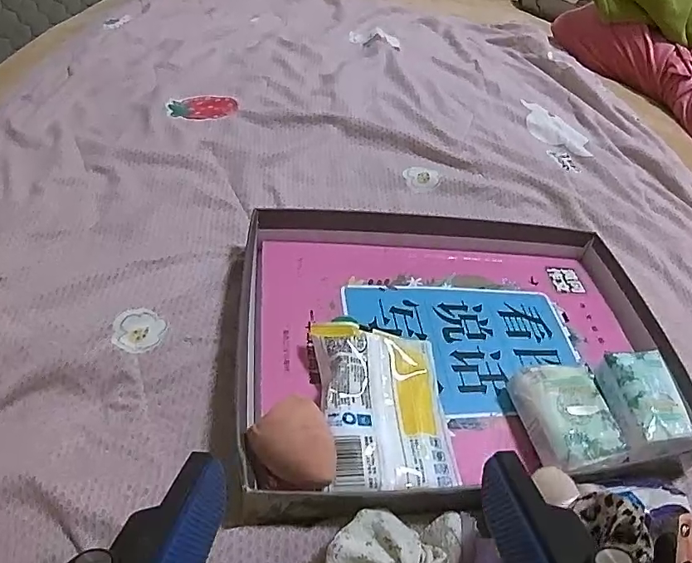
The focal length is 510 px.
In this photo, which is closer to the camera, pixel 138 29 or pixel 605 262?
pixel 605 262

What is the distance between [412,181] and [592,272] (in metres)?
0.187

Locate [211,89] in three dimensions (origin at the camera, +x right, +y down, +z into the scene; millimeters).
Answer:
(-155, -223, 546)

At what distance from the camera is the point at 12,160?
1.313 ft

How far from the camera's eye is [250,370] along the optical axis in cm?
28.9

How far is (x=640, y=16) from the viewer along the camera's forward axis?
2.792 feet

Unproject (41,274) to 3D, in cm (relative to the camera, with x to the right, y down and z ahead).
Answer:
(-21.6, -0.9, 31.7)

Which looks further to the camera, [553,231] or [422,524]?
[553,231]

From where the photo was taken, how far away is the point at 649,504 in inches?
8.96

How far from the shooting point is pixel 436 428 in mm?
274

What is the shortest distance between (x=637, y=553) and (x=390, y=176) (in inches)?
14.82

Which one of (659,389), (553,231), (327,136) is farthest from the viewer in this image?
(327,136)

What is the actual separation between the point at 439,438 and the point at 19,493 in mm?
228

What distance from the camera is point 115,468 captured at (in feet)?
0.768

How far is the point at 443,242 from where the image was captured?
416 mm

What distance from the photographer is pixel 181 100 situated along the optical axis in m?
0.519

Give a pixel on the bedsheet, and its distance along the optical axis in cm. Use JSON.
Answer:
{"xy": [31, 263], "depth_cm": 32.2}

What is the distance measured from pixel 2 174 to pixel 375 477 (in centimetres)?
41.0
